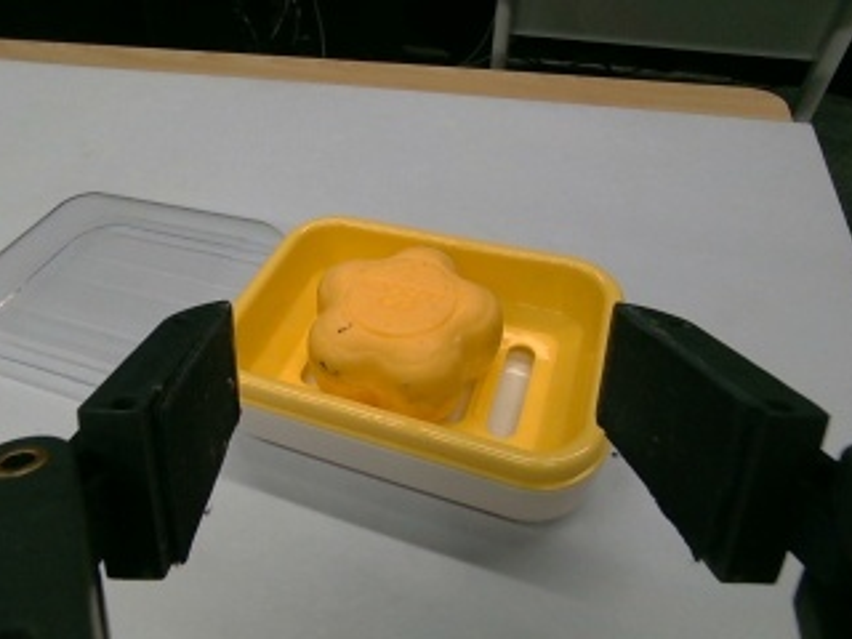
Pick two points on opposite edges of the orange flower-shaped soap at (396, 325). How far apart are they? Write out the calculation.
Real size ≈ 5.9 cm
Edge pixels: (318, 303), (492, 353)
Apparent size = √((492 - 318)² + (353 - 303)²) = 181 px
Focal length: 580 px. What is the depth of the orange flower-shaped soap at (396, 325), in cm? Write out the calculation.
Distance = focal length × real size / apparent size = 580 × 5.9 / 181 = 18.9 cm
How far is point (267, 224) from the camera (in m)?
0.295
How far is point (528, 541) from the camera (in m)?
0.175
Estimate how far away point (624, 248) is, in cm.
26.4
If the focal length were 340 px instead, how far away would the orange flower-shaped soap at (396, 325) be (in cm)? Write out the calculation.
Distance = focal length × real size / apparent size = 340 × 5.9 / 181 = 11.1 cm
